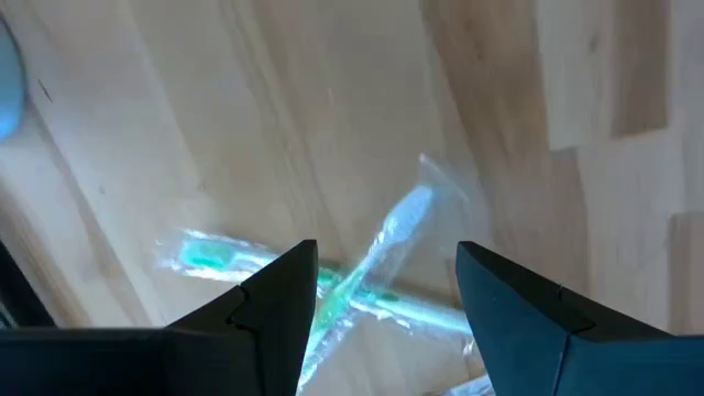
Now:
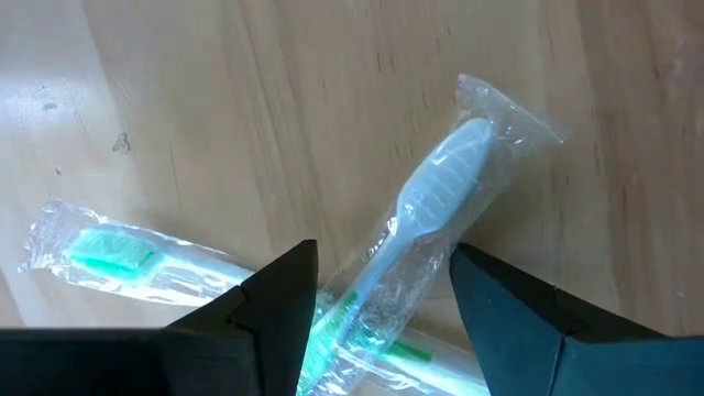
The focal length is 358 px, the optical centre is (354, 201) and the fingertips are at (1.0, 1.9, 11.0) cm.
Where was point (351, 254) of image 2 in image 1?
[356, 251]
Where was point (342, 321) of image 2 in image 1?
[353, 285]
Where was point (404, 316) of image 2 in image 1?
[389, 280]
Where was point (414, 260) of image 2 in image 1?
[392, 253]
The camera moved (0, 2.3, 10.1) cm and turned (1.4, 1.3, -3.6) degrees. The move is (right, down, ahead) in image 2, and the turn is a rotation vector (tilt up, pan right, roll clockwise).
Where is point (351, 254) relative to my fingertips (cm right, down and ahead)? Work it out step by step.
In image 1: (356, 251)
Lens distortion: small, but there's too little parallax to triangulate reliably
Depth by eye ≈ 9.0 cm
Right of the camera = (x − centre x) × depth / focal length = (351 − 354) × 9.0 / 358 = -0.1 cm
Down from the camera = (y − centre y) × depth / focal length = (254 − 201) × 9.0 / 358 = 1.3 cm
From the fingertips = (right, down, depth) − fingertips = (-0.1, 1.3, 9.0) − (1.0, 1.9, 11.0) = (-1.1, -0.6, -2.0) cm
Between the fingers? maybe
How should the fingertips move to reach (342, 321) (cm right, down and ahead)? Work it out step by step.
In image 1: (353, 285)
Lens distortion: small, but there's too little parallax to triangulate reliably
Depth by eye ≈ 9.6 cm
Right of the camera = (x − centre x) × depth / focal length = (342 − 354) × 9.6 / 358 = -0.3 cm
Down from the camera = (y − centre y) × depth / focal length = (321 − 201) × 9.6 / 358 = 3.2 cm
From the fingertips = (right, down, depth) − fingertips = (-0.3, 3.2, 9.6) − (1.0, 1.9, 11.0) = (-1.3, 1.3, -1.4) cm
Between the fingers? yes
